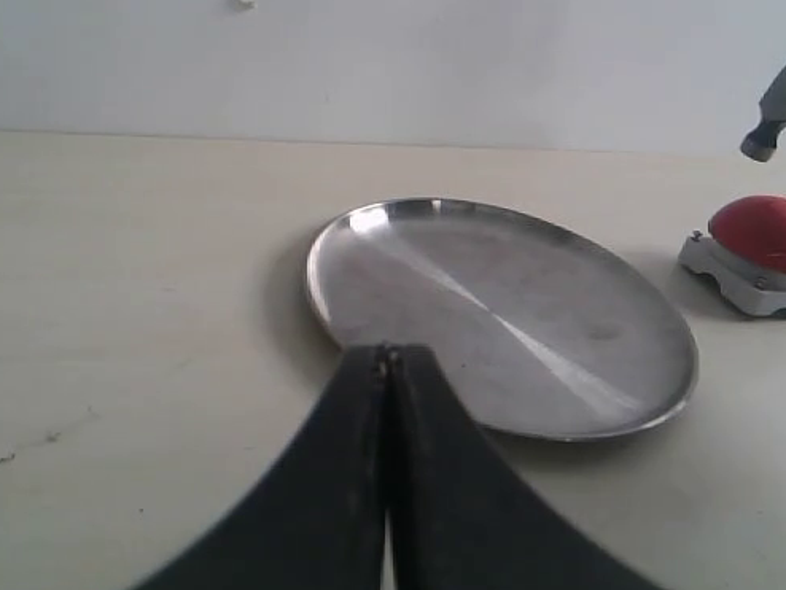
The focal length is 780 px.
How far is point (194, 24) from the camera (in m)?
0.641
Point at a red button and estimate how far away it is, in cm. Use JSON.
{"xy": [772, 232], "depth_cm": 59.2}
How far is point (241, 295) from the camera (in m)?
0.496
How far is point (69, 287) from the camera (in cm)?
47.3
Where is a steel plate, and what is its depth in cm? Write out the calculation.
Pixel: (556, 344)
Opposite edges: (326, 227), (684, 406)
Size in pixels = sqrt((684 - 326)^2 + (406 - 227)^2) = 400 px
Actual size ≈ 26.2 cm
Distance = focal length * actual size / size in pixels = 780 * 26.2 / 400 = 51.1 cm
